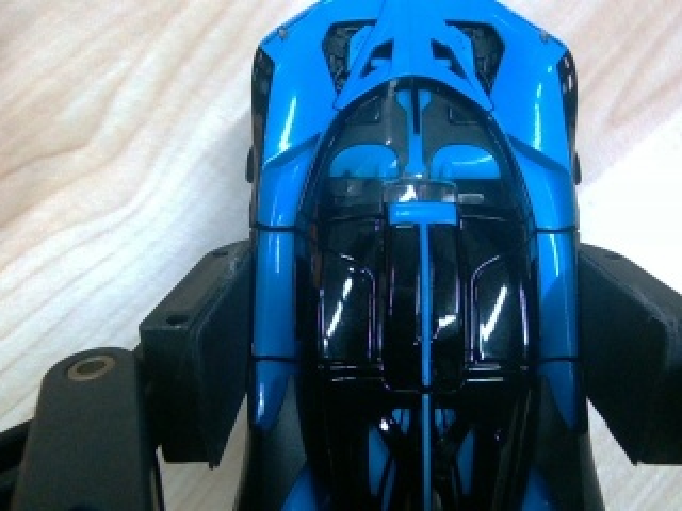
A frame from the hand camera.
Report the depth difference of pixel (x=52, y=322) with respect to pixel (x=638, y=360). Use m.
0.079 metres
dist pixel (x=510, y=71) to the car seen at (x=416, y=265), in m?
0.043 metres
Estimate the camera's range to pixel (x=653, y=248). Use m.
0.134 metres
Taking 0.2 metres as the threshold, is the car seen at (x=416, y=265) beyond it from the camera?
no
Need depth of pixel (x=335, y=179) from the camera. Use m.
0.087 metres
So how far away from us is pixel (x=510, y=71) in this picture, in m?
0.087 metres
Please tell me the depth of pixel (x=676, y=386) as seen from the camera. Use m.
0.063 metres
